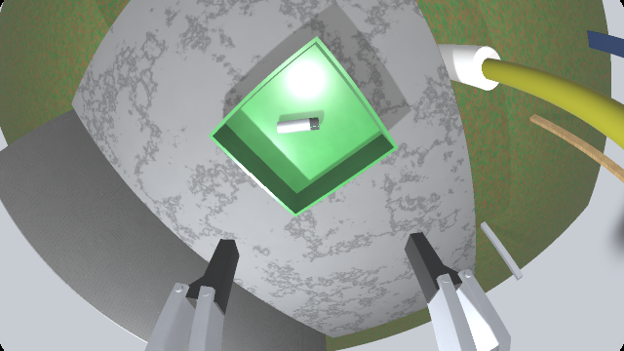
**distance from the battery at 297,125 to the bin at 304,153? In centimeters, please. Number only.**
6.5

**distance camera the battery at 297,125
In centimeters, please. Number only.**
35.4

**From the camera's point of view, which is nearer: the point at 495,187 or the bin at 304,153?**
bin at 304,153

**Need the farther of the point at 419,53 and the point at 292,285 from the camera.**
point at 292,285

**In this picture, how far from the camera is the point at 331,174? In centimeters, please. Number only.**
40.7

